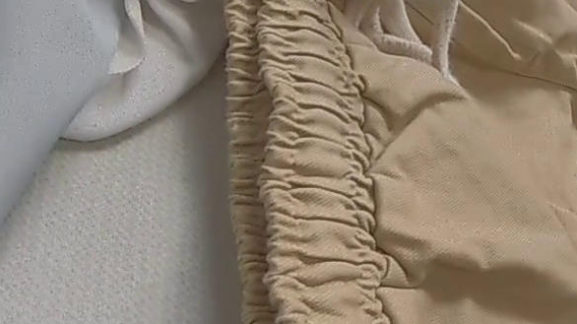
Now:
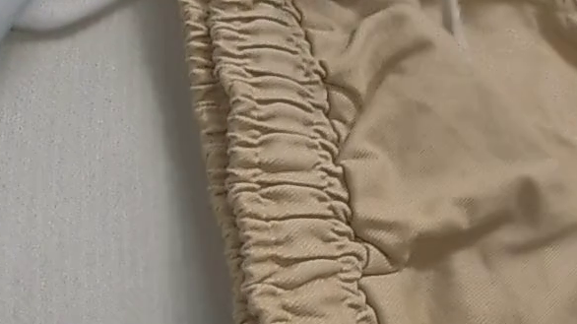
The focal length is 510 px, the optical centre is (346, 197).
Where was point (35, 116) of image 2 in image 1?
[75, 237]
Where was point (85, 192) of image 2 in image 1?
[122, 322]
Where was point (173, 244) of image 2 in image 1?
out of view
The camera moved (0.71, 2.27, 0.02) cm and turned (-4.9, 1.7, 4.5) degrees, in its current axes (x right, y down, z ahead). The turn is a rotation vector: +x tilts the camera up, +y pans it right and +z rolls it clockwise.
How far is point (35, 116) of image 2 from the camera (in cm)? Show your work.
Match in image 1: (75, 237)
Lens distortion: too large to triangulate
Estimated depth ≈ 10.2 cm
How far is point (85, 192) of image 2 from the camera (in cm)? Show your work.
Match in image 1: (122, 322)
Lens distortion: too large to triangulate
Estimated depth ≈ 10.2 cm
